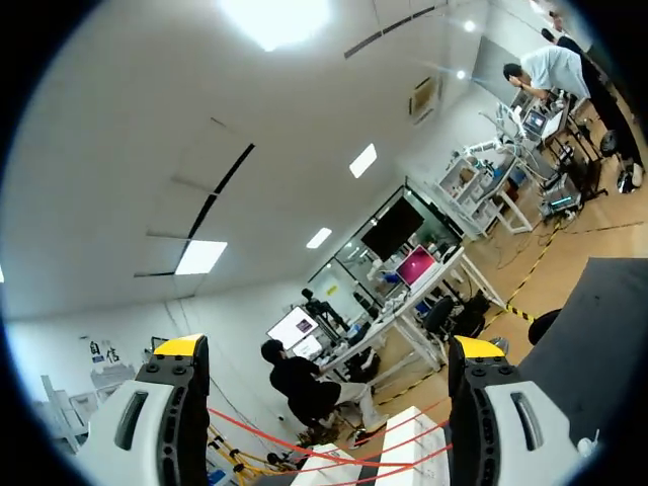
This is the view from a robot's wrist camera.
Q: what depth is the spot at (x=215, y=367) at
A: 2.18 m from the camera.
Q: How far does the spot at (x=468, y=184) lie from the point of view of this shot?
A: The spot at (x=468, y=184) sits about 3.51 m away.
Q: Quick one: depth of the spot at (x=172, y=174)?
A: The depth is 1.29 m.
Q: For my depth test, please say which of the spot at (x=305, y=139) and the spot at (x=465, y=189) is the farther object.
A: The more distant is the spot at (x=465, y=189).
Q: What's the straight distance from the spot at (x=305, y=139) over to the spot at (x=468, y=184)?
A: It's about 3.34 m.
